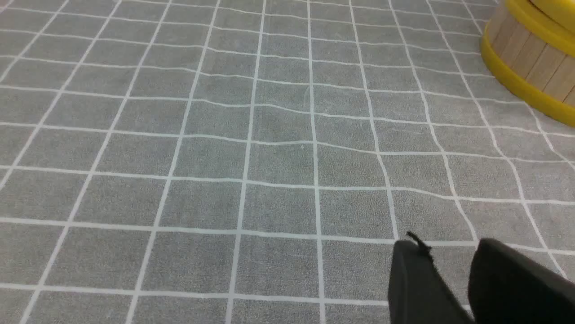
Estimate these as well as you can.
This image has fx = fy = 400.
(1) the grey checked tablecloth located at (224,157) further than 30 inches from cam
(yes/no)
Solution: no
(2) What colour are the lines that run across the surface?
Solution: The lines are white or very pale grey.
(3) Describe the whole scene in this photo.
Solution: A grey surface with a grid of pale, slightly wavy lines fills most of the view. A round object with tan sides and yellow edges is partly visible in the top right corner. Dark gripper fingers reach in from the bottom right.
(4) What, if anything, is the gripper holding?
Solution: The gripper does not appear to be holding anything.
